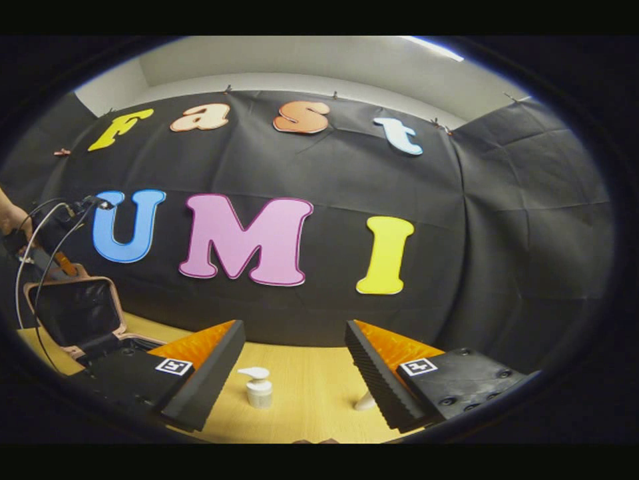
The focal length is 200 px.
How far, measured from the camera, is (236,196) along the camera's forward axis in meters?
0.512

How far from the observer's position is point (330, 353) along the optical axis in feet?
1.779

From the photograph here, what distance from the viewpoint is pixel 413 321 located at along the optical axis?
0.616 m

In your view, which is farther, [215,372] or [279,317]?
[279,317]

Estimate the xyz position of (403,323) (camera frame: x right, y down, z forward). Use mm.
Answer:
(311, 324, 610)

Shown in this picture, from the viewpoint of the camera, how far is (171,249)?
478 millimetres

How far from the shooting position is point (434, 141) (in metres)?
0.657

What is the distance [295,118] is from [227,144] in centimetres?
25.2

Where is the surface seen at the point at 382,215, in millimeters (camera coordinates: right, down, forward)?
(192, -86, 588)

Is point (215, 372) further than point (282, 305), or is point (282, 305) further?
point (282, 305)

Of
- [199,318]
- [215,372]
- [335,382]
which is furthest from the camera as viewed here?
[199,318]

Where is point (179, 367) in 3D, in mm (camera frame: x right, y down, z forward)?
(-59, 61, 52)

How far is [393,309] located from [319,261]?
317 millimetres

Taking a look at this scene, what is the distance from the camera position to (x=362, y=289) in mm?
576

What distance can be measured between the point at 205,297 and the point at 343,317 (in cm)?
42.6

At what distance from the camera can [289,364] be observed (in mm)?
475

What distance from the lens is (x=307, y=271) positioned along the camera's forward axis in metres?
0.548

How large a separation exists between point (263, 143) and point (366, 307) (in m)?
0.656

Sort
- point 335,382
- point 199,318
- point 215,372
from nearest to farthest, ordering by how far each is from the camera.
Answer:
point 215,372, point 335,382, point 199,318

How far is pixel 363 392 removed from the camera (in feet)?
1.126

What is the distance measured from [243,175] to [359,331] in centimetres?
54.1

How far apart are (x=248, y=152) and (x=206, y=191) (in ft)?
0.592
